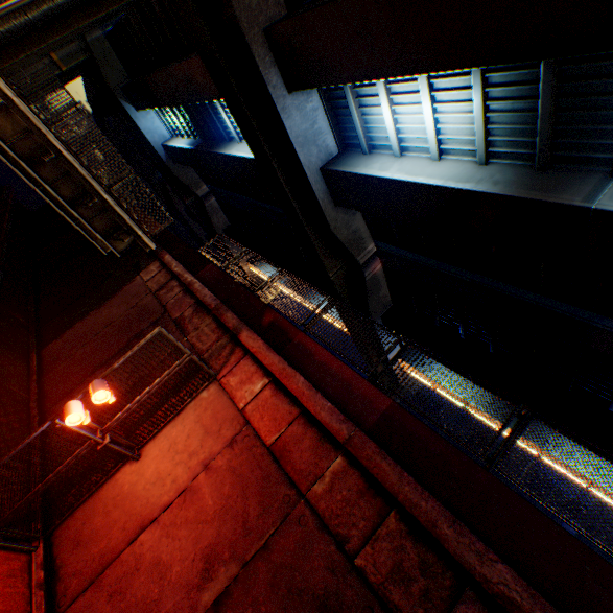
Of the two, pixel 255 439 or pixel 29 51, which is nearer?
pixel 255 439

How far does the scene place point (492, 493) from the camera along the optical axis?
493 centimetres

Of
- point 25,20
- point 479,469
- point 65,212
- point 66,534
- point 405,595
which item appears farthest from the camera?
point 65,212

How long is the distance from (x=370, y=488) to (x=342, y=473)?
0.54 meters

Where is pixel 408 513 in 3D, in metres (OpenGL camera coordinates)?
(1.52, -3.06, -5.03)

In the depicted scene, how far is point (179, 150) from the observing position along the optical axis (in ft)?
101

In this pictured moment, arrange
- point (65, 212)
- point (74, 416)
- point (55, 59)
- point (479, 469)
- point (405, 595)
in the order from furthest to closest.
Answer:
point (55, 59), point (65, 212), point (74, 416), point (479, 469), point (405, 595)

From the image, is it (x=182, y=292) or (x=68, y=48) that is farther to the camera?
(x=68, y=48)

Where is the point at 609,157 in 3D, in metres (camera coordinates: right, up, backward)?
(7.55, 3.73, -8.04)

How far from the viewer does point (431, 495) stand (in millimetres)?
4905

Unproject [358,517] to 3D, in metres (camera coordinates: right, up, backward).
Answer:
(0.81, -3.26, -5.26)

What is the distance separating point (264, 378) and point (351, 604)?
4259 millimetres

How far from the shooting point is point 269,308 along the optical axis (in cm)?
970

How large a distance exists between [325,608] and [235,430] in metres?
3.44

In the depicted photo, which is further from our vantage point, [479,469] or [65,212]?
[65,212]

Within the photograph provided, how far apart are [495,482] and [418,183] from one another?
31.1 ft

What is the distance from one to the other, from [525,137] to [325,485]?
34.3 feet

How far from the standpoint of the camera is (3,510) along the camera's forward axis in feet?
22.1

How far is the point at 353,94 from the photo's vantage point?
12.7 m

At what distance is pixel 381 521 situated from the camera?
514 cm

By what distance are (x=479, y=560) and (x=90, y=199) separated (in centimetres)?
1742

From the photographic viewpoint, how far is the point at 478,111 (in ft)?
30.7

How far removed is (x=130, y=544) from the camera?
261 inches
